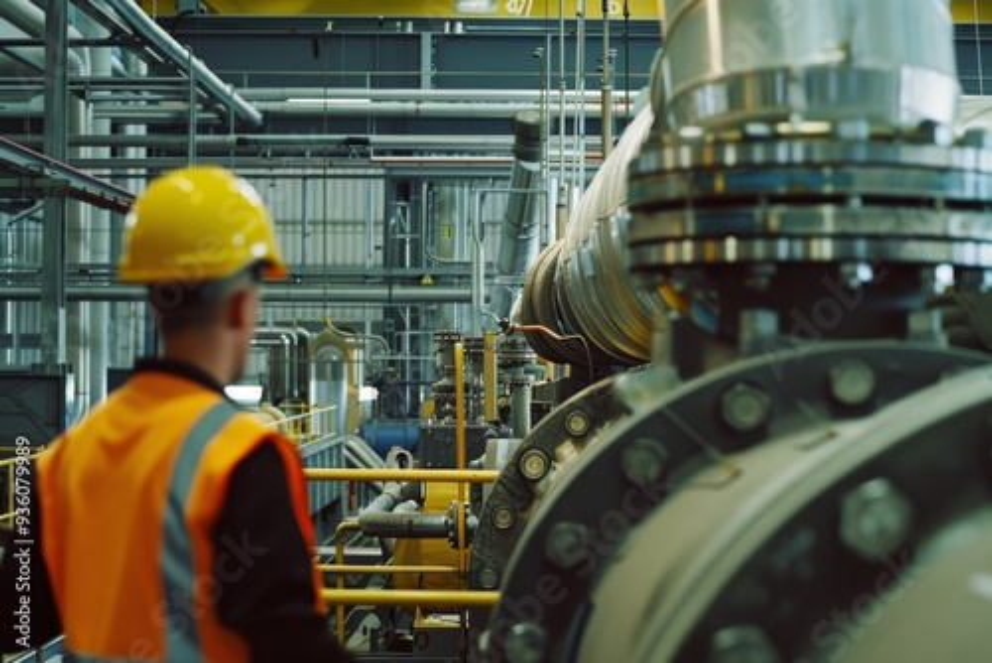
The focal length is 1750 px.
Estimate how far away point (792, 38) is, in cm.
366.3
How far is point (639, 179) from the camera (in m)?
3.67
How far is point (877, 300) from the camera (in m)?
3.60
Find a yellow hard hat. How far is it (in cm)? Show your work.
Location: (197, 229)
Edge pixels: (125, 237), (270, 223)
Size in pixels = sqrt((270 - 125)^2 + (237 - 223)^2) = 146 px
Physical size ≈ 29.9 cm
Distance = focal length * physical size / size in pixels = 1750 * 29.9 / 146 = 358.4 cm
